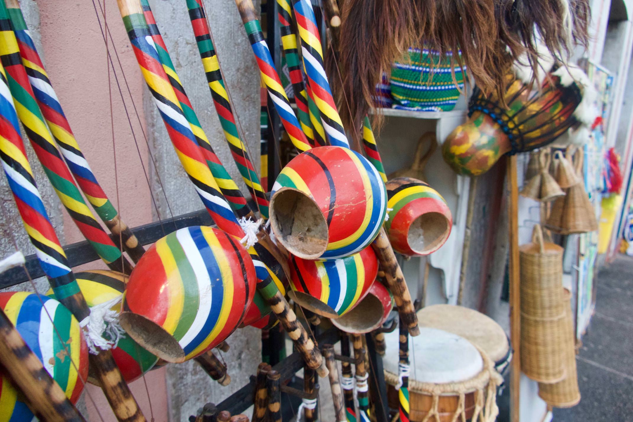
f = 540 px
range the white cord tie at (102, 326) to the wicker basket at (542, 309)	127cm.
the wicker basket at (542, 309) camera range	147cm.
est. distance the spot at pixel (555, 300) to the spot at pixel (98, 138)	124cm.
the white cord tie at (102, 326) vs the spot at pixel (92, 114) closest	The white cord tie at (102, 326).
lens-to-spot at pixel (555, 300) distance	147cm.
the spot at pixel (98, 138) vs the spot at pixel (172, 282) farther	The spot at pixel (98, 138).
